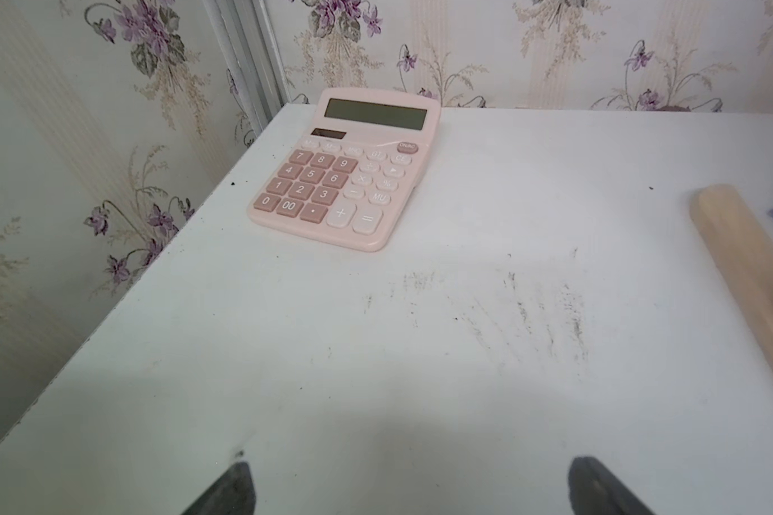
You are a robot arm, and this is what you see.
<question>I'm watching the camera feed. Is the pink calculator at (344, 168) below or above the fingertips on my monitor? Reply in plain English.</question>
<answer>The pink calculator at (344, 168) appears above the fingertips in the picture.</answer>
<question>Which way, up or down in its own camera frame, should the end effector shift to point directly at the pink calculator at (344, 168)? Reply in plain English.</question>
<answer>Up, in the image.</answer>
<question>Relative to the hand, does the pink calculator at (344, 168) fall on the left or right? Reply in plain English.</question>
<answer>Going by the photo, left.</answer>
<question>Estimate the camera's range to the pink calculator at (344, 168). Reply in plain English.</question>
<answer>30.4 cm.</answer>
